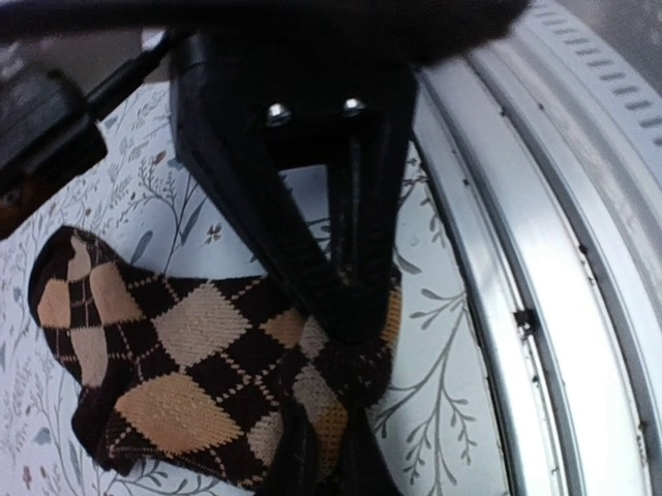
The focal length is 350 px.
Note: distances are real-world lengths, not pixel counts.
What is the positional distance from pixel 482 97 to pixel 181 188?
168 mm

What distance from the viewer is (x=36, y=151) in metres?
0.062

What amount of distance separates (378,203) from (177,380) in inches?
3.84

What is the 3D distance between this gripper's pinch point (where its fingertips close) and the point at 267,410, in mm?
23

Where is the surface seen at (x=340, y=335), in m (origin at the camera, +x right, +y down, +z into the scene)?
(0.003, 0.025, 0.092)

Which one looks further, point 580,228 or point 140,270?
point 140,270

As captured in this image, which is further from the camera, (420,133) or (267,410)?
(420,133)

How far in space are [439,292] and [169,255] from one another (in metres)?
0.132

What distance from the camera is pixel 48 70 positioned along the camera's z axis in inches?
2.43

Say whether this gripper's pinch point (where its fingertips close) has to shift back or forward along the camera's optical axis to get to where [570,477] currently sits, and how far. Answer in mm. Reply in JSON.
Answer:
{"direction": "back", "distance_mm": 23}

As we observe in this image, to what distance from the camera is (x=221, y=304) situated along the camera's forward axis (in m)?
0.131

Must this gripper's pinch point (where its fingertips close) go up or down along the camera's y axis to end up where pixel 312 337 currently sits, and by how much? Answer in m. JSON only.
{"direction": "up", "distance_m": 0.025}

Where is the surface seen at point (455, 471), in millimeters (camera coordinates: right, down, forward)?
(38, 67, 85)

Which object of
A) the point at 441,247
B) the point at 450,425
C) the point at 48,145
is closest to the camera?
the point at 48,145

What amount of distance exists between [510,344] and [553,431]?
0.031 metres

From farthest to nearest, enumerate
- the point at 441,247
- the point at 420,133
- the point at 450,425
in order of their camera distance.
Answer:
the point at 420,133
the point at 441,247
the point at 450,425

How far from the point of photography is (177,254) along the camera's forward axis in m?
0.167

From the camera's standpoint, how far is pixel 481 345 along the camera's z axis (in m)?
0.102

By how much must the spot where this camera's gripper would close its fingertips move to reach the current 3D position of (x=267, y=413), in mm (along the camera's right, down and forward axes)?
(-20, 4, 11)

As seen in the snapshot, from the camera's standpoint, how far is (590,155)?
11.0 cm

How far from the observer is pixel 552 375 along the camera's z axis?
0.087 m

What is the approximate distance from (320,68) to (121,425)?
5.35 inches

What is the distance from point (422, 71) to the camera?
0.166 m

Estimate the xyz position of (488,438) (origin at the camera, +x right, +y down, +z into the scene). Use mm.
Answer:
(47, 58, 86)

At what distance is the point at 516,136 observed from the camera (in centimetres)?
12.8

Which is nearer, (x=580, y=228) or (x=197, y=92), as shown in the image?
(x=197, y=92)

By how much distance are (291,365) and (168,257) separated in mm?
106
